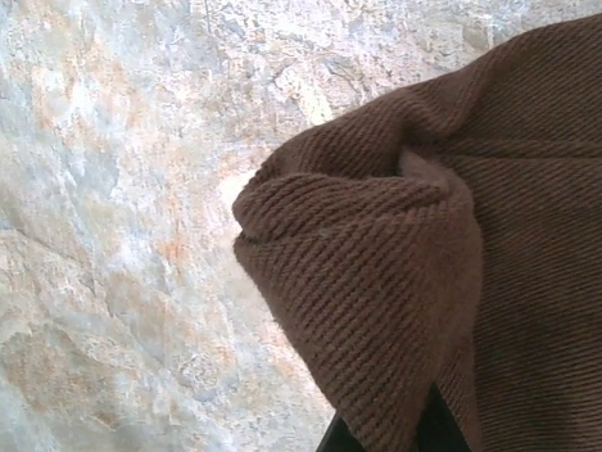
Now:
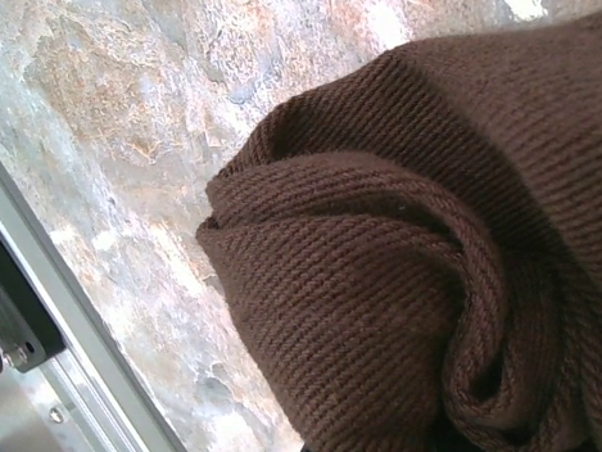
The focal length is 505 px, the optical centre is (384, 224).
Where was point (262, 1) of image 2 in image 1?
[228, 349]
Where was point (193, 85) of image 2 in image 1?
[164, 385]
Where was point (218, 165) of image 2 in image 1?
[176, 437]
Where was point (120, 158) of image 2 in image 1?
[77, 425]
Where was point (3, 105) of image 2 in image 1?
out of view
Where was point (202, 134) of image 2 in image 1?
[166, 416]
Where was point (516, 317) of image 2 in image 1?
moved
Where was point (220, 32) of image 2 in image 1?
[193, 359]
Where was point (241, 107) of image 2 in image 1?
[203, 403]
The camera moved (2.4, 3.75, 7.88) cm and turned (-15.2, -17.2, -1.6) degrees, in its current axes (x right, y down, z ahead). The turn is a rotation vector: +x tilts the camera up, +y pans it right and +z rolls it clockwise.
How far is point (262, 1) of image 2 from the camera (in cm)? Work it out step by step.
Same point in image 1: (228, 349)
Lens distortion: small
With the camera's turn undone = (228, 349) rotated by (15.2, 17.2, 1.6) degrees = (386, 207)
Parallax in y = 207 − 1 = 206 px
Pixels from centre = 207 − 224 = -17 px
Depth = (focal length × move down − pixels from centre × move ahead) ÷ parallax = (505 × 3.75 − (-17) × 7.88) ÷ 206 = (1893.75 − (-133.96)) ÷ 206 = 2027.71 ÷ 206 = 9.8 cm
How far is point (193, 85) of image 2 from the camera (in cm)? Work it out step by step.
Same point in image 1: (164, 385)
Lens distortion: small
With the camera's turn undone = (164, 385) rotated by (15.2, 17.2, 1.6) degrees = (332, 235)
Parallax in y = 235 − 85 = 150 px
Pixels from centre = 235 − 224 = 11 px
Depth = (focal length × move down − pixels from centre × move ahead) ÷ parallax = (505 × 3.75 − 11 × 7.88) ÷ 150 = (1893.75 − 86.68) ÷ 150 = 1807.07 ÷ 150 = 12.0 cm
